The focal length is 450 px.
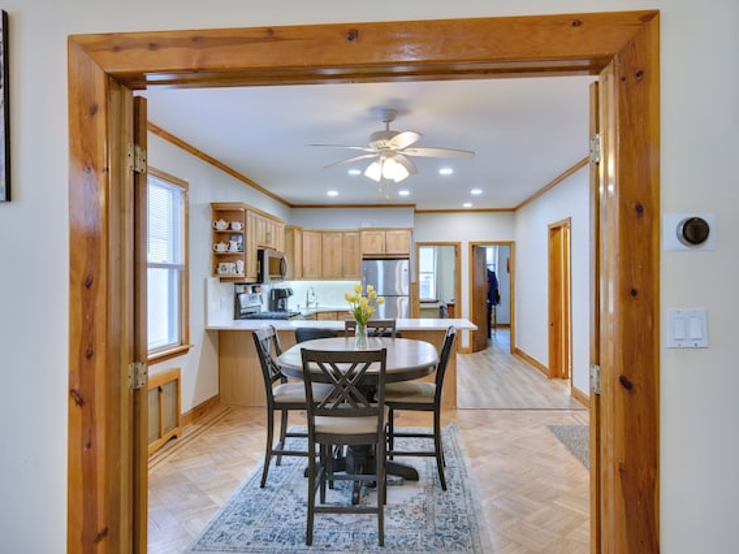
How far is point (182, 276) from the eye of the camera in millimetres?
4036

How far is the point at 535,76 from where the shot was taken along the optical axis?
139 centimetres

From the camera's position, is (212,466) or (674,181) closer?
(674,181)

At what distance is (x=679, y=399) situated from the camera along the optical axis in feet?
4.09

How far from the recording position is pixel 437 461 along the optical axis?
2823 mm

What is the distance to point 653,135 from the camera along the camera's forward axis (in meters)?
1.24

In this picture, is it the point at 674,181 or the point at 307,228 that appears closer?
the point at 674,181

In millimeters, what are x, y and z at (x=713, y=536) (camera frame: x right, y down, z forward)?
(981, 739, 1231)

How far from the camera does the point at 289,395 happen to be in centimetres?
304

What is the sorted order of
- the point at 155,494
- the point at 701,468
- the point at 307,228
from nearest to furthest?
1. the point at 701,468
2. the point at 155,494
3. the point at 307,228

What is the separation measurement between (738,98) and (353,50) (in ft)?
3.67

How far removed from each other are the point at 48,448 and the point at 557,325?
225 inches

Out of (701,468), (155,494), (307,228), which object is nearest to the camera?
(701,468)

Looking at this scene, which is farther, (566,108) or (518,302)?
(518,302)

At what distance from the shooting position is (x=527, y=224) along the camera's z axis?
695 centimetres

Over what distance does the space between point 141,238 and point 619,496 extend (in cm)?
170

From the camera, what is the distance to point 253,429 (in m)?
4.03

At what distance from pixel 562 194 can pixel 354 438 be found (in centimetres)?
425

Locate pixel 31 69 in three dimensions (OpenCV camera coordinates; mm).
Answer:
(-1070, -659, 1457)

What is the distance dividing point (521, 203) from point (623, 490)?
21.0ft

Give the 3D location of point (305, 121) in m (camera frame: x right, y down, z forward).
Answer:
(-0.49, -1.18, 3.41)

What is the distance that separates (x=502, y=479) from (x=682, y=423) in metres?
1.95

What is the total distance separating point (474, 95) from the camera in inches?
113
